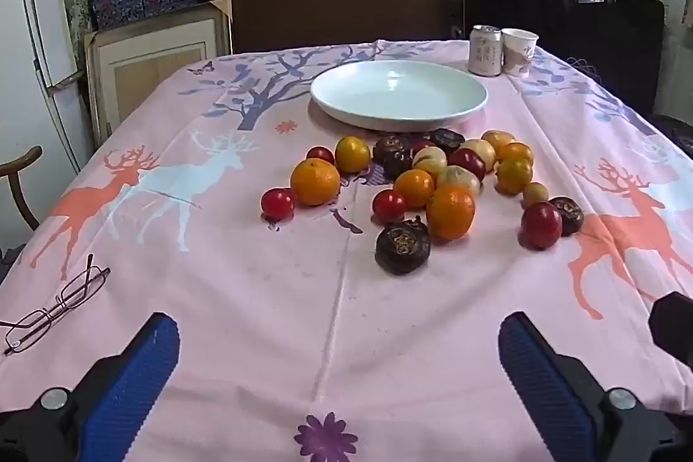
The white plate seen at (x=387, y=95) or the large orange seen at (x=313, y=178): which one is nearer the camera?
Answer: the large orange
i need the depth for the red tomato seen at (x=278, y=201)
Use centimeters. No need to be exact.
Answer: 35 centimeters
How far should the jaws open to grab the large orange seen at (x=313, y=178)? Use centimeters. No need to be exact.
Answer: 5 centimeters
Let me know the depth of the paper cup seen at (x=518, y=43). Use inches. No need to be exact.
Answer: 24 inches
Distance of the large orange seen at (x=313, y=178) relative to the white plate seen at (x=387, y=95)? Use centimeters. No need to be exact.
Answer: 28 centimeters
